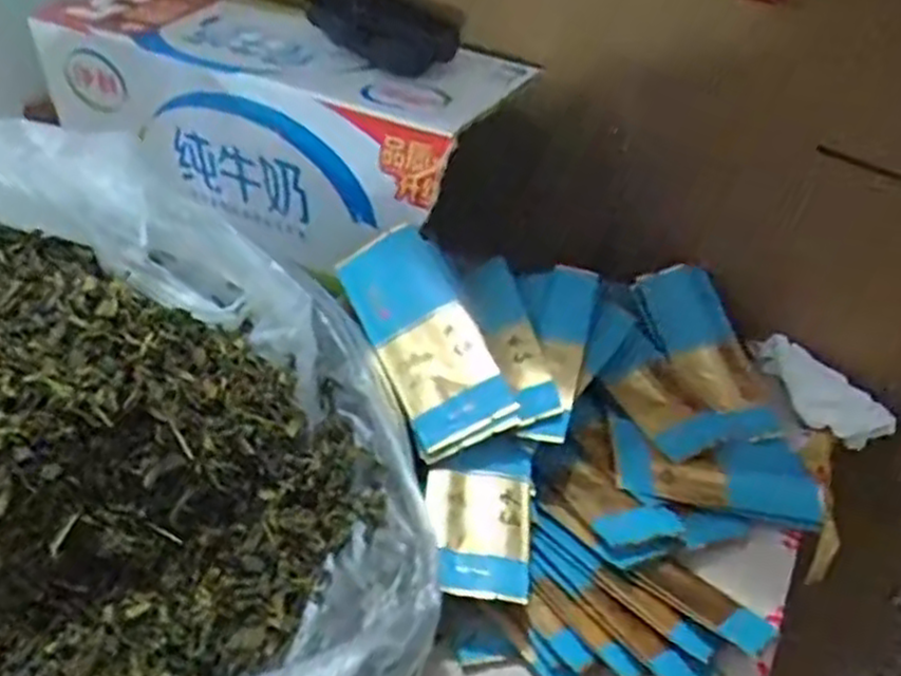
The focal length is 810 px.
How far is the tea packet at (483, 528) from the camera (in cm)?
41.2
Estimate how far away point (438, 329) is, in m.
0.445
